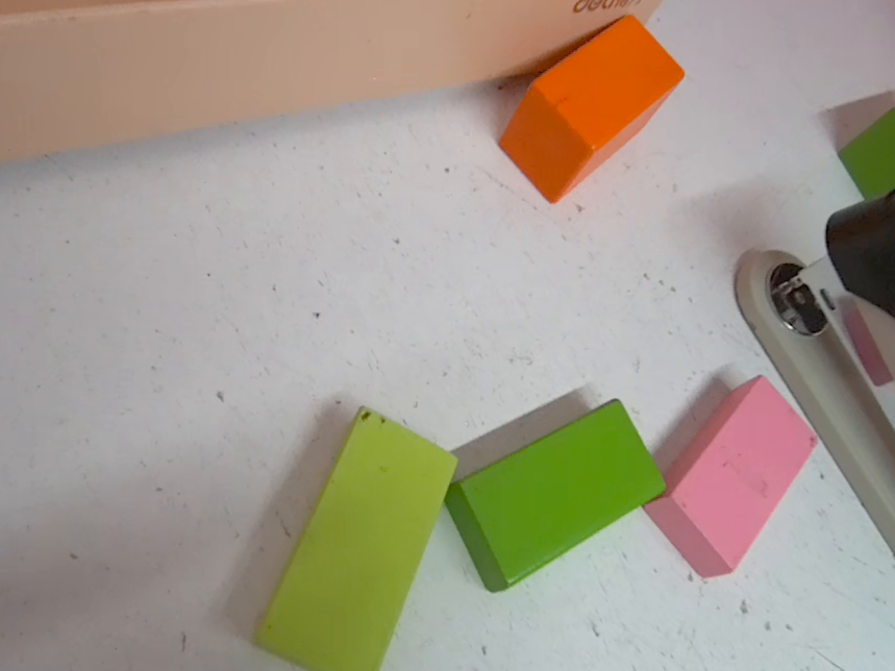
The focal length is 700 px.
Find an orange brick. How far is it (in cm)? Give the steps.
Pixel: (597, 96)
Opposite edges: (519, 166), (657, 42)
Size in the image = sqrt((657 - 519)^2 + (166 - 42)^2) = 186 px
Physical size: about 6.4 cm
Distance = focal length * physical size / size in the image = 700 * 6.4 / 186 = 24.1 cm
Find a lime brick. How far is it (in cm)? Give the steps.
Pixel: (341, 599)
Opposite edges: (309, 670), (418, 437)
Size in the image = sqrt((418 - 309)^2 + (670 - 437)^2) = 257 px
Physical size: about 5.9 cm
Distance = focal length * physical size / size in the image = 700 * 5.9 / 257 = 16.1 cm
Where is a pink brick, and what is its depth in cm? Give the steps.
Pixel: (729, 477)
Opposite edges: (688, 446), (777, 508)
Size in the image = sqrt((777 - 688)^2 + (508 - 446)^2) = 108 px
Physical size: about 3.3 cm
Distance = focal length * physical size / size in the image = 700 * 3.3 / 108 = 21.4 cm
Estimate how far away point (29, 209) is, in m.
0.185
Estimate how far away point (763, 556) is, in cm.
22.5
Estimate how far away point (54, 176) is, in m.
0.190
